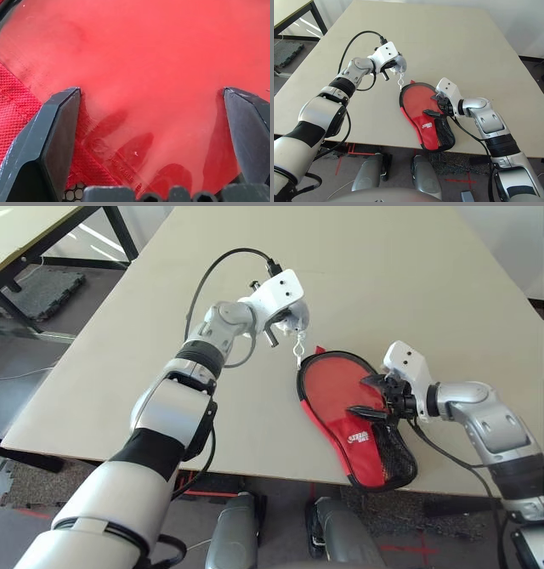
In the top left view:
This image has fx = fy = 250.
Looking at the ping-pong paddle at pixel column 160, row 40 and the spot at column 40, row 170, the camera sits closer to the spot at column 40, row 170.
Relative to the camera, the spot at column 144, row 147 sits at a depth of 12.0 cm.
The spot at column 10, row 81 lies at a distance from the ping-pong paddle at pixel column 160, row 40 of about 8.1 cm.
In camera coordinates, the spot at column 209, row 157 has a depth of 12.1 cm.
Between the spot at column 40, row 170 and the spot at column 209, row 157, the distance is 7.8 cm.
